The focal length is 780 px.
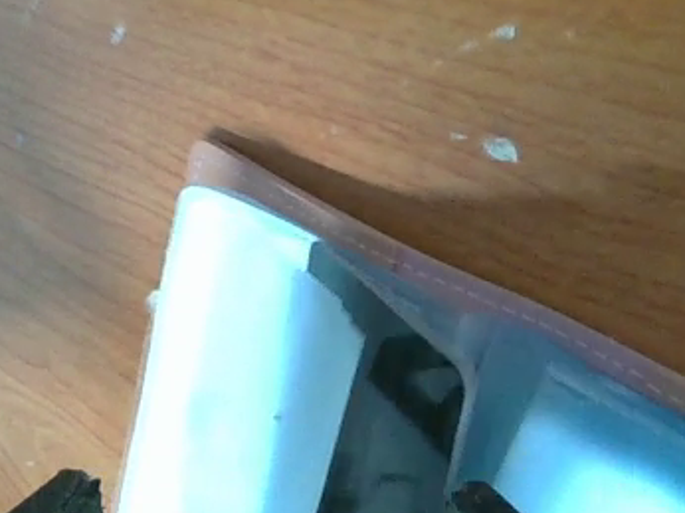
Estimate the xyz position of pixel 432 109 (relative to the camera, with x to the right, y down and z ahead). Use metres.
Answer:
(0.015, -0.025, 0.134)

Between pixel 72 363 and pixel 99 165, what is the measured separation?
0.057 m

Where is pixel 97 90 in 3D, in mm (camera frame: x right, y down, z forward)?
(-62, -42, 190)

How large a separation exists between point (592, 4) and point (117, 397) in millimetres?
145

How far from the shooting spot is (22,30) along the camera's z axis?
208mm

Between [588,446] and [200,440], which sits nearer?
[588,446]

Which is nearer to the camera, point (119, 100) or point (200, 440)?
point (200, 440)

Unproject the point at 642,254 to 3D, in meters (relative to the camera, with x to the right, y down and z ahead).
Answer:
(0.043, 0.000, 0.116)

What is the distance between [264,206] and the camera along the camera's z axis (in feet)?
0.501

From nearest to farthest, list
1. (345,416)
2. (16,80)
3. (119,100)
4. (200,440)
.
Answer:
(345,416), (200,440), (119,100), (16,80)

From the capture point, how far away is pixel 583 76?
11.8 cm

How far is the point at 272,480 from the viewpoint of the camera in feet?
0.488

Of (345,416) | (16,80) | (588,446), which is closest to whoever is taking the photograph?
(588,446)

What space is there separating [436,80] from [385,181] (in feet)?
0.066

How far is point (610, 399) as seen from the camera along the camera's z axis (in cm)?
11.6

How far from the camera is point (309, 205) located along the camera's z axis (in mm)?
151

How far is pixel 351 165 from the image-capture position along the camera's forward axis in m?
0.145

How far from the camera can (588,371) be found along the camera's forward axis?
0.119 m

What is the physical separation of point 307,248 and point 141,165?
2.46 inches

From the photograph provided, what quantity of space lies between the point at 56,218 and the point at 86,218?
0.047 ft

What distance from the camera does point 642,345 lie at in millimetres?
117

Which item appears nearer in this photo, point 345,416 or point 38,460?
point 345,416

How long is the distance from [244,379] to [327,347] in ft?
0.072
